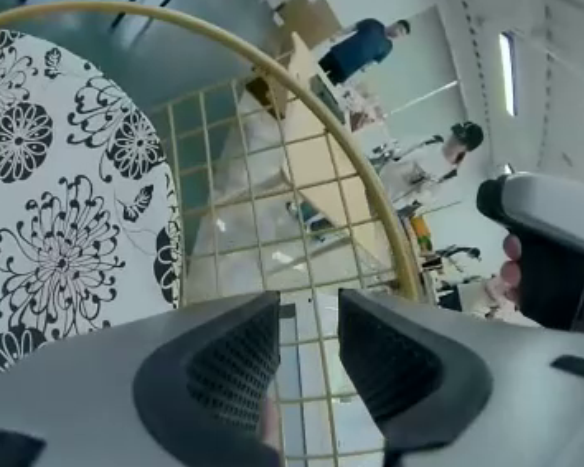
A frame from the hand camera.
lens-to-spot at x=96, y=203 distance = 0.19 m
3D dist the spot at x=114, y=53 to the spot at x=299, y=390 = 1.24 m
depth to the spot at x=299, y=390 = 0.49 m
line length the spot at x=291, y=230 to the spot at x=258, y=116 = 1.05 m
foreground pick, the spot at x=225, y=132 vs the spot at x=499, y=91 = the spot at x=225, y=132
